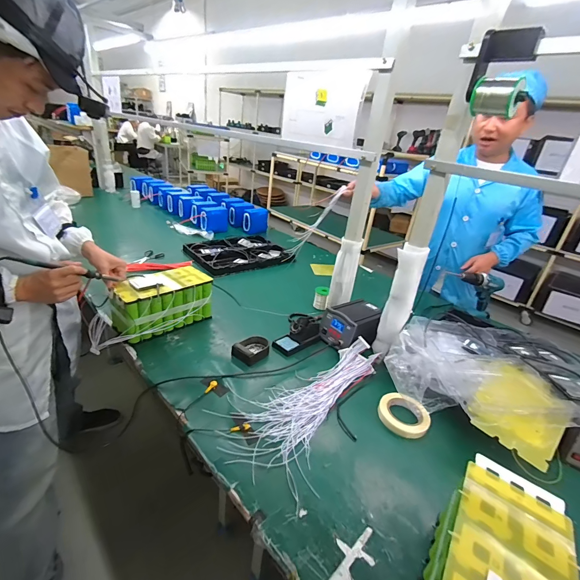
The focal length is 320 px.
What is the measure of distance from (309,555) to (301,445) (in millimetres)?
185

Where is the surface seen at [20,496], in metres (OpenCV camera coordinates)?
(-0.662, 0.506, 0.774)

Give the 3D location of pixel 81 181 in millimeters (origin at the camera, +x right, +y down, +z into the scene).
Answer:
(-1323, -685, 1998)

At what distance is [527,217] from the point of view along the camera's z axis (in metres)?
1.215

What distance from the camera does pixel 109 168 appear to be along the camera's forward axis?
2.192 m

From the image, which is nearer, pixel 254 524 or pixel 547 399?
pixel 254 524

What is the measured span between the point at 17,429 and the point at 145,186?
5.607 ft

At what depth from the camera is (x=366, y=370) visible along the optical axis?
864 mm

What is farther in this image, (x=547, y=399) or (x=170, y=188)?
(x=170, y=188)

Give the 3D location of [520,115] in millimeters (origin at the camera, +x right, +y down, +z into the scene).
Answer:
(738, -557, 1012)

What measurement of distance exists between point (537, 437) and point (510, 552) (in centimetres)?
33.8

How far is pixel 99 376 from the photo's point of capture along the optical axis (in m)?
1.595

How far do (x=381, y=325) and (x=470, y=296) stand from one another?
0.631 meters

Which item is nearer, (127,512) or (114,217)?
(127,512)

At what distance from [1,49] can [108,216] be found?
1.733 m

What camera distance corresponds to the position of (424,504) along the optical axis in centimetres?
58.0

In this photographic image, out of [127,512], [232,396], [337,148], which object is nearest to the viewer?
[232,396]

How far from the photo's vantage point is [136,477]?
3.731ft

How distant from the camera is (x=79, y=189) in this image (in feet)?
6.659

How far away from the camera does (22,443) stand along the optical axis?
0.766 m

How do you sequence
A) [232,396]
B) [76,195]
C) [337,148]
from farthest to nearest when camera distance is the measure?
[76,195], [337,148], [232,396]

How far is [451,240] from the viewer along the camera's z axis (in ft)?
4.155

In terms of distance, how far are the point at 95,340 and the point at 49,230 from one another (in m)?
0.312
